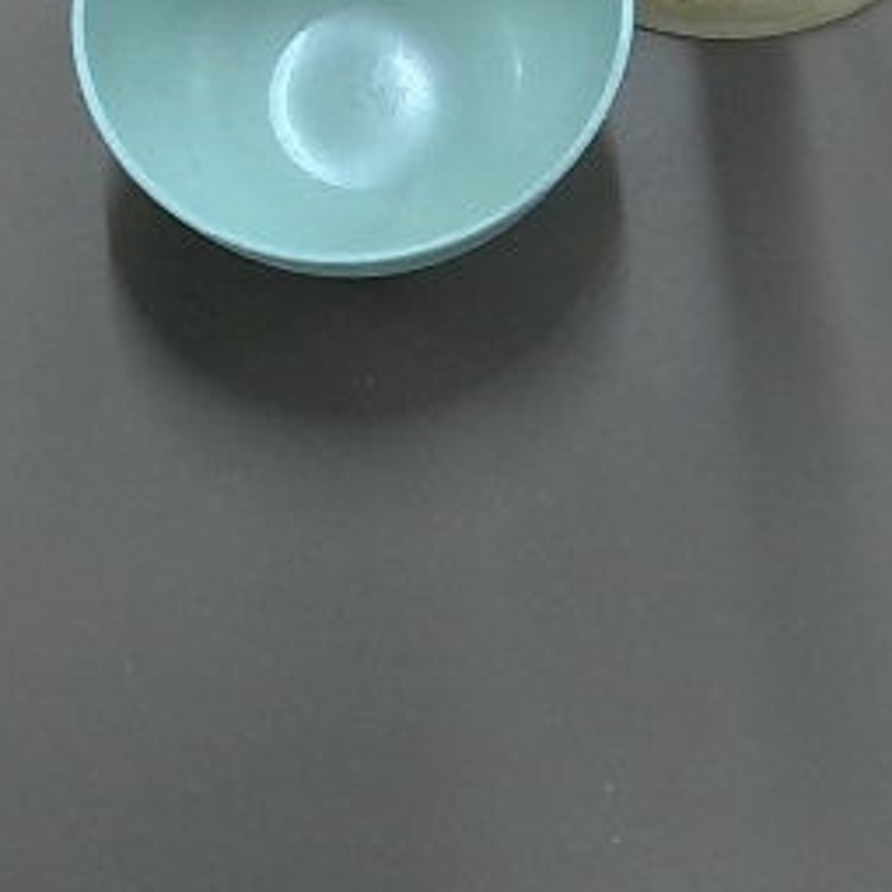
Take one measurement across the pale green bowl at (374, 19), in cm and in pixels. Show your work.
Actual size ≈ 13.3 cm
Endpoints: (75, 19), (631, 19)
Size in the image = 631 - 75 = 556 px
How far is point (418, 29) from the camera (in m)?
0.431
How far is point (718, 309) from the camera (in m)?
0.416
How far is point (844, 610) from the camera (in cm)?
39.2
